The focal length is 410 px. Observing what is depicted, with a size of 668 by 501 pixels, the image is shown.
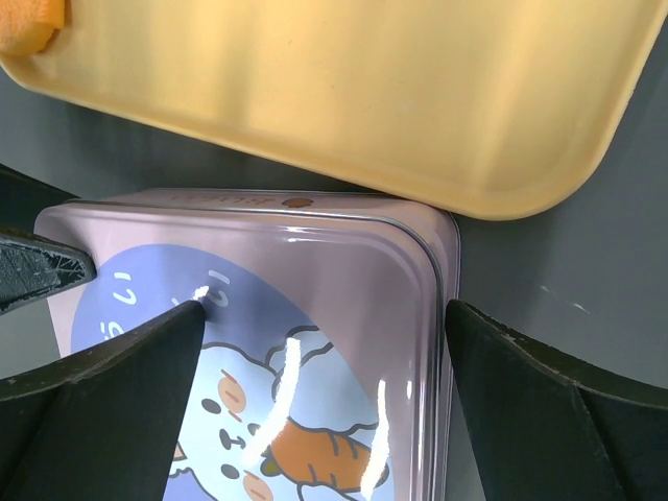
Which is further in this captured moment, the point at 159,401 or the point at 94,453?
the point at 159,401

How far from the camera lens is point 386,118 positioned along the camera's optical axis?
0.168 metres

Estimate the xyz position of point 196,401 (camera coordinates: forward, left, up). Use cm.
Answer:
(16.3, 5.5, -5.9)

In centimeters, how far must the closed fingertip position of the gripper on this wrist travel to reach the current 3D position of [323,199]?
4.1

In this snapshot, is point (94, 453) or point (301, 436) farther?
point (301, 436)

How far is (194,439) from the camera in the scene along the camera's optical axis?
170 millimetres

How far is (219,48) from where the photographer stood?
18.6 centimetres

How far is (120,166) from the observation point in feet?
0.752

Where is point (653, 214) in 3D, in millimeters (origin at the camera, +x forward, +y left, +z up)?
(144, -114, 14)

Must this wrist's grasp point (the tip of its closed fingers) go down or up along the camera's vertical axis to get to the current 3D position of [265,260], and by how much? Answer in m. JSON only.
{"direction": "up", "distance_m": 0.018}

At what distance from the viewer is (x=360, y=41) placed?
0.535 feet

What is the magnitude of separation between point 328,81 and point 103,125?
0.449ft

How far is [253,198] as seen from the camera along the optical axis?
0.163m

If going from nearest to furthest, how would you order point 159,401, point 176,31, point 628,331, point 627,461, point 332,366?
point 627,461 → point 159,401 → point 332,366 → point 628,331 → point 176,31

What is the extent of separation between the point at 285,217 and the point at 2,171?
0.157 m

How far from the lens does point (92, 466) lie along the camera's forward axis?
79mm

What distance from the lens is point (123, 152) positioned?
0.741 feet

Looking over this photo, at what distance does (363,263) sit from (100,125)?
19.2 cm

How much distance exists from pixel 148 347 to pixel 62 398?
3.3 centimetres

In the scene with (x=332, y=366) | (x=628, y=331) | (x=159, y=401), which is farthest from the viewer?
(x=628, y=331)

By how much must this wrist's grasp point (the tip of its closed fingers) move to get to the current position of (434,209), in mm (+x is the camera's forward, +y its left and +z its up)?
(15, -44, 38)

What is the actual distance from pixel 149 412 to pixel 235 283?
4.8cm

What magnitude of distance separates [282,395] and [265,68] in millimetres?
138

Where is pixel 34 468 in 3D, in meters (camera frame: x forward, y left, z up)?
(0.064, 0.047, -0.034)

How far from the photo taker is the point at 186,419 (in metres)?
0.169

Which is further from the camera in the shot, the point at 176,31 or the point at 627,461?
the point at 176,31

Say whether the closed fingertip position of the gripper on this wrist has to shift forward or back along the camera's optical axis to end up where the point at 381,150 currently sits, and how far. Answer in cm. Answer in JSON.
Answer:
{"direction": "forward", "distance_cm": 2.3}
